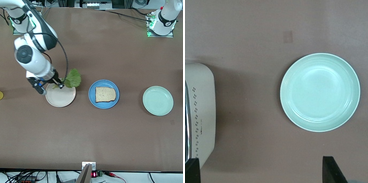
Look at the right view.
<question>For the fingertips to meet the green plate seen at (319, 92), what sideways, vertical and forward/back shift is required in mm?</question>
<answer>Right by 123 mm; up by 8 mm; forward by 367 mm.</answer>
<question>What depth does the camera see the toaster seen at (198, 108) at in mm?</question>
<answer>Roughly 402 mm.</answer>
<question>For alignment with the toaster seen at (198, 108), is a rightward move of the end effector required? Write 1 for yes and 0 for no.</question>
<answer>0</answer>
